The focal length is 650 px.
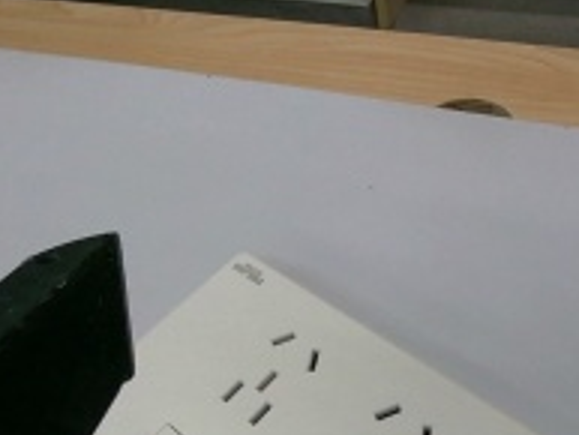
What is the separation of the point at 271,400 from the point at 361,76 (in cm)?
24.2

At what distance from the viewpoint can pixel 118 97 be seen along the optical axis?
0.385 m

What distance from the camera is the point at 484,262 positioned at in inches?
9.83

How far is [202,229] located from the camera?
0.968ft

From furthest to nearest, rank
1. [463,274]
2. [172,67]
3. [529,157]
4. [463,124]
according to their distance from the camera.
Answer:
[172,67] > [463,124] > [529,157] > [463,274]

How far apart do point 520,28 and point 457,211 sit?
1320 millimetres

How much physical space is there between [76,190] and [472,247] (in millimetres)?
194

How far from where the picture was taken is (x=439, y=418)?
0.184 m

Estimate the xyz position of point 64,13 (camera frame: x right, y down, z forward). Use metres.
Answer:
(-0.172, -0.158, 0.524)

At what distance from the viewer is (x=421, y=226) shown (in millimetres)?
270

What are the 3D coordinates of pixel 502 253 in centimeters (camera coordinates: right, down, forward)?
(8.4, 1.4, 25.1)

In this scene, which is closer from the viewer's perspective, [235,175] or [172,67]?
[235,175]

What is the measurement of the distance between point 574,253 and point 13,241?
0.248 meters

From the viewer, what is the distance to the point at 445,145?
0.301 metres

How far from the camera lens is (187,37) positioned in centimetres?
46.6

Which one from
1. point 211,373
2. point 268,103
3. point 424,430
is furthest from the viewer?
point 268,103

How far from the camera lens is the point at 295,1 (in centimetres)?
153.4

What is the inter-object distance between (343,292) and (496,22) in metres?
1.388

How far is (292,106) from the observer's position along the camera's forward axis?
347mm

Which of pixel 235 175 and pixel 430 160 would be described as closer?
pixel 430 160

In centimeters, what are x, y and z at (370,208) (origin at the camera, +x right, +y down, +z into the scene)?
(3.6, -0.4, 28.2)

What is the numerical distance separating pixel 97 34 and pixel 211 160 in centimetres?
21.8

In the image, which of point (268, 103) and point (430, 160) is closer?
point (430, 160)
